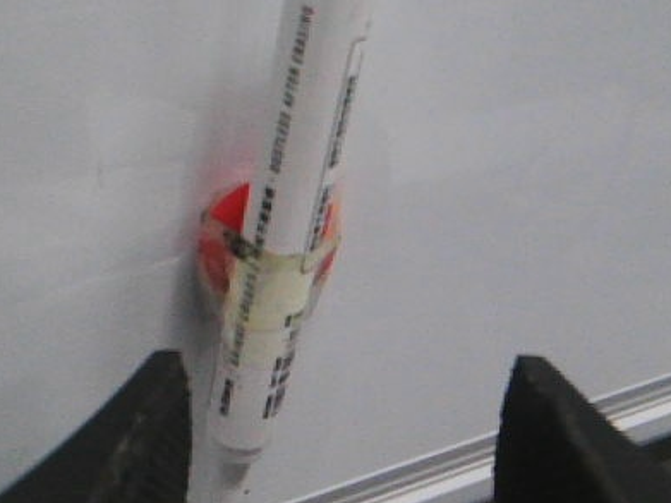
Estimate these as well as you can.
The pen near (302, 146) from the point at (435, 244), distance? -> 64 mm.
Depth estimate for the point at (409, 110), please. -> 181 mm.
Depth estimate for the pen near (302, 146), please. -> 147 mm.
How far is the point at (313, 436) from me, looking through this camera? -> 216 mm.
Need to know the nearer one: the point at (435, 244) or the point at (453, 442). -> The point at (435, 244).
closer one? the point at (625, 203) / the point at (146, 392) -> The point at (146, 392).
